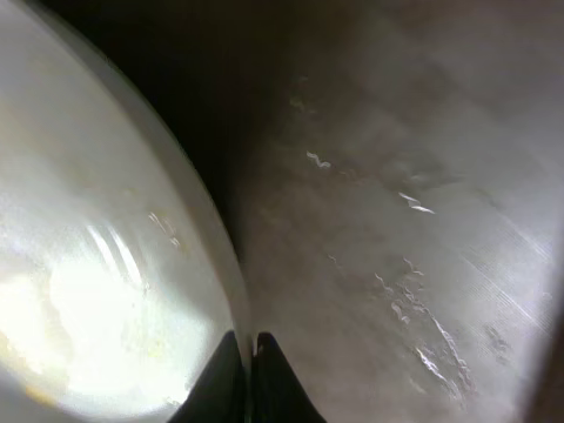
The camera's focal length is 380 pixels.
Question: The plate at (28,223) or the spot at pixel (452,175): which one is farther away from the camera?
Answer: The plate at (28,223).

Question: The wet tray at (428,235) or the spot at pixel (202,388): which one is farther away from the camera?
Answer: The wet tray at (428,235).

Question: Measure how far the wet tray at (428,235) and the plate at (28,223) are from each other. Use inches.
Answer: 4.5 inches.

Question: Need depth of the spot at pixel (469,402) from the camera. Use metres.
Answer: 0.118 metres.

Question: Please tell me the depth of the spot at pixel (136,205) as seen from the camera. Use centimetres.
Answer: 10.1 centimetres.

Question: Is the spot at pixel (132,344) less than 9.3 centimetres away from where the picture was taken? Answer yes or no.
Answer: No.

